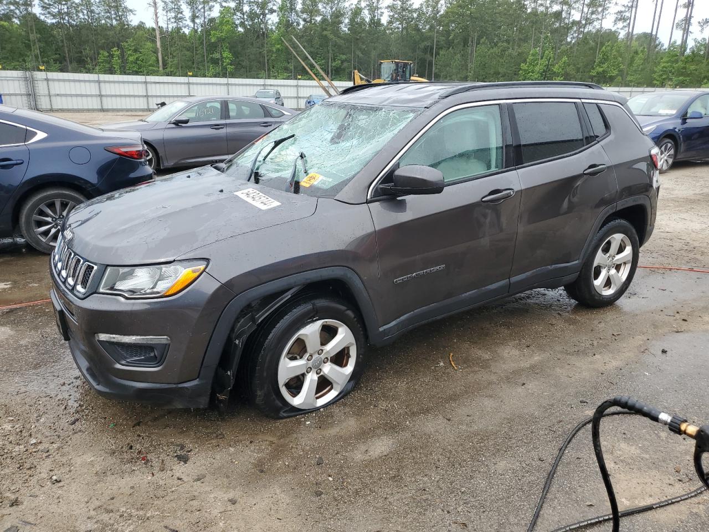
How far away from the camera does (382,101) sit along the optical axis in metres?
3.69

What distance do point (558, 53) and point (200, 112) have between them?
69.7 metres

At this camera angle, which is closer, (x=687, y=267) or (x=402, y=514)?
(x=402, y=514)

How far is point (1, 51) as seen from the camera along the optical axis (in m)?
61.4

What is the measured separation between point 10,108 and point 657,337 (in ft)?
21.0

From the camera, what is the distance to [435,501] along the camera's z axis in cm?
249

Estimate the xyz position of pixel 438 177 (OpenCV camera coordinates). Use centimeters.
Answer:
(46, -48, 301)

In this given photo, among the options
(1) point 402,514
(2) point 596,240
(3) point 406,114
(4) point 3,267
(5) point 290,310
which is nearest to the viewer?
(1) point 402,514

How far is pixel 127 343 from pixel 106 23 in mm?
91763

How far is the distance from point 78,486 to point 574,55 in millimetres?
59789

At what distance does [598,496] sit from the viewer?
2527mm

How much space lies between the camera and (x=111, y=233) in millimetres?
2857

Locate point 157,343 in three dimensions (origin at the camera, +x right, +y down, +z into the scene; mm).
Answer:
(-929, 366, 2602)

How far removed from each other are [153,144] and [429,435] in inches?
334

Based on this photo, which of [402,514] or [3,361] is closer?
[402,514]

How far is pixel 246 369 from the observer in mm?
2861

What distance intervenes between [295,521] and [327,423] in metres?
0.73

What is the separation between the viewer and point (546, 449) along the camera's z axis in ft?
9.37

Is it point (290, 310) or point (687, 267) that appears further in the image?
point (687, 267)

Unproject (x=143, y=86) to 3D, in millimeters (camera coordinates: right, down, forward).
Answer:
(-14855, -12629, 38969)

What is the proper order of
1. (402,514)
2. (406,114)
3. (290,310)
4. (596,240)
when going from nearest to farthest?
1. (402,514)
2. (290,310)
3. (406,114)
4. (596,240)

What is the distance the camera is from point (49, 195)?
554 cm

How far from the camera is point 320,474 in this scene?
2.65 metres
